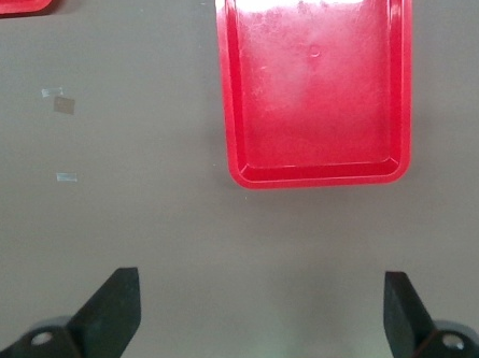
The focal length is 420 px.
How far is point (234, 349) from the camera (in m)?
0.695
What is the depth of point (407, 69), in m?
0.581
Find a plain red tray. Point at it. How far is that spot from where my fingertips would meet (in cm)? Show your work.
Where the fingertips would meet: at (265, 280), depth ≈ 16.4 cm
Plain red tray: at (313, 18), depth ≈ 58.9 cm
Ahead = object depth - fingertip depth = 58.9 - 16.4 = 42.5 cm
Right of the fingertips ≈ 4.0 cm
Down from the fingertips ≈ -21.5 cm
Straight-line distance = √(ahead² + right² + down²) = √(42.5² + 4.0² + (-21.5)²) = 47.8 cm
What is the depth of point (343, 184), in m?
0.609
